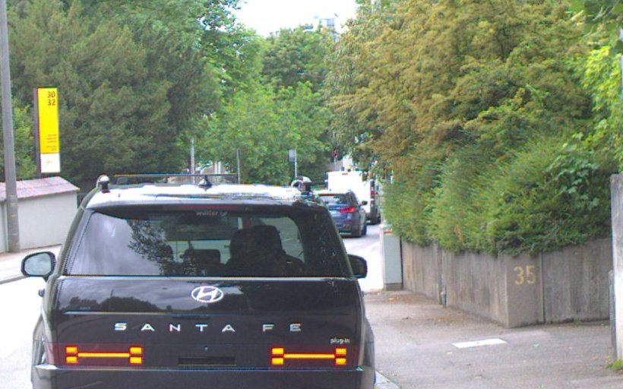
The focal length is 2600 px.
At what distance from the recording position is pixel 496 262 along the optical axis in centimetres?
3139

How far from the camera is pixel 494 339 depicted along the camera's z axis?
30333 millimetres

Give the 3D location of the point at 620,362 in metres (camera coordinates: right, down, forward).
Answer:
(2.97, 1.60, 25.13)

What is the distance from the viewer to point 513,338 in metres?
30.3

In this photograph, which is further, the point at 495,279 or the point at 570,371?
the point at 495,279

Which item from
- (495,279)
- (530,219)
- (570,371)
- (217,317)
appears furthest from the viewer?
(495,279)

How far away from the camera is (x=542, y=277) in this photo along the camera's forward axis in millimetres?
28798

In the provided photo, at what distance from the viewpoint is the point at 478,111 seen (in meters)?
31.5

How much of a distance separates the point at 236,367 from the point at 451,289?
25.7m

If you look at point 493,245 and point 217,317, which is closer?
point 217,317

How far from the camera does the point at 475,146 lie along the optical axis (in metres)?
32.0

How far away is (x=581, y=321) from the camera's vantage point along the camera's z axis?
28756 mm

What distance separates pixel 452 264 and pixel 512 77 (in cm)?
729

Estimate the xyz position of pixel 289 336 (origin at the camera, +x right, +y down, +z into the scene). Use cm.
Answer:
(-11, 71, 1318)

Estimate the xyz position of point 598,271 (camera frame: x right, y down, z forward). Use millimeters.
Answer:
(3148, 844, 28740)

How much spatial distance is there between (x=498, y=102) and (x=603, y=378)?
819cm

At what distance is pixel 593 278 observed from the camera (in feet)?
94.4

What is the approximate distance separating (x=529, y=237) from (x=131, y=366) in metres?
16.1

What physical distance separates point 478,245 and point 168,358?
1927 cm

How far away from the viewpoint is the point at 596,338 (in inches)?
1128

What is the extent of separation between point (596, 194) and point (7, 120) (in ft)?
152

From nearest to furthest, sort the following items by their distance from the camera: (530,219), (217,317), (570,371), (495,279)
(217,317)
(570,371)
(530,219)
(495,279)

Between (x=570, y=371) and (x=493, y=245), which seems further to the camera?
(x=493, y=245)
